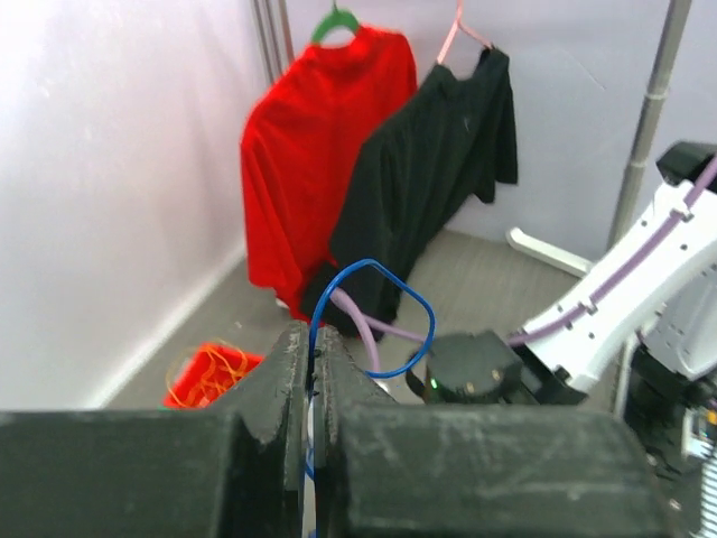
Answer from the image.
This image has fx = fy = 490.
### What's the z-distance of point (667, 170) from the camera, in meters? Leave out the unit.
0.41

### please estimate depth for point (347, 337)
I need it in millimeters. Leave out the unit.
834

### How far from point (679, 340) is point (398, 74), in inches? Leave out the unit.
22

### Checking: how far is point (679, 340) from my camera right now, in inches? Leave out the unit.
22

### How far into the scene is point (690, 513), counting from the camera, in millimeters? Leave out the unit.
606

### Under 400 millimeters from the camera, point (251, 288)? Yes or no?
no

